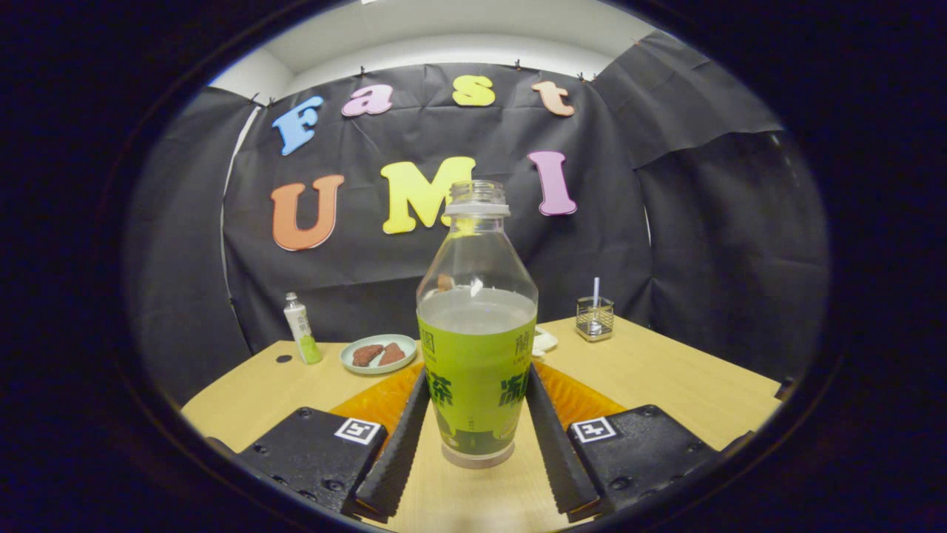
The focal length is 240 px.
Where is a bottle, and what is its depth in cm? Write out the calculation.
Pixel: (478, 295)
Edge pixels: (419, 323), (535, 323)
Size in the image = 535 - 419 = 116 px
Actual size ≈ 5.3 cm
Depth = focal length * actual size / size in the image = 240 * 5.3 / 116 = 11.0 cm
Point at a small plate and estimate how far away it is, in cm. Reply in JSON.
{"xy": [382, 339], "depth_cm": 58.8}
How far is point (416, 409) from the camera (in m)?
0.094
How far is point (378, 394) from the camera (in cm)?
9.7
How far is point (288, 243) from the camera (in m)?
0.612
